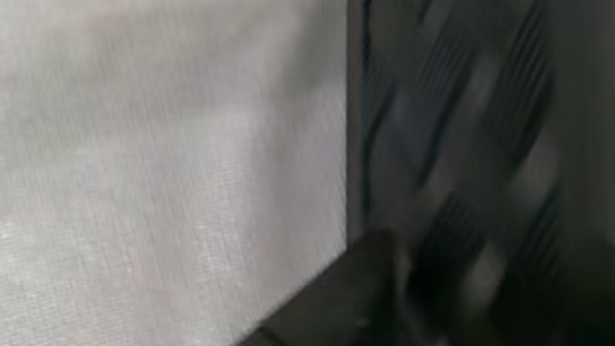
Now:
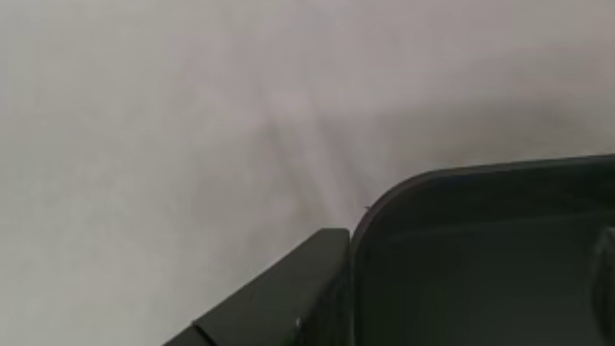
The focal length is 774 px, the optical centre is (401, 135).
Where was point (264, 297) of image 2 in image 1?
on the gripper
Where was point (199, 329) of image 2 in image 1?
on the gripper
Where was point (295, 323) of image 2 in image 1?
on the gripper
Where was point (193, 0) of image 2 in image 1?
out of view
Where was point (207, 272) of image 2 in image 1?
out of view
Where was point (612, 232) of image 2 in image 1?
on the gripper
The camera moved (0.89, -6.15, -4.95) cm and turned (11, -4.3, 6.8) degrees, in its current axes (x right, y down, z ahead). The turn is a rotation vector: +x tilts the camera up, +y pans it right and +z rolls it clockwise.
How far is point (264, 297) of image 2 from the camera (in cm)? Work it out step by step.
In image 1: it moves with the camera, so can't triangulate
Depth ≈ 7.9 cm
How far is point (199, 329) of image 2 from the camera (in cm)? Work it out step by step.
In image 1: it moves with the camera, so can't triangulate
Depth ≈ 7.2 cm
